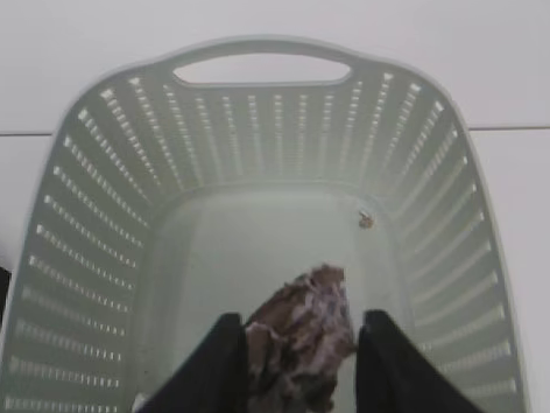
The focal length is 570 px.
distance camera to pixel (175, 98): 22.9 centimeters
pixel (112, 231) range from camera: 25.1 centimeters
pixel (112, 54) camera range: 32.8 centimeters
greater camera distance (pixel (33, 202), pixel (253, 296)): pixel (253, 296)
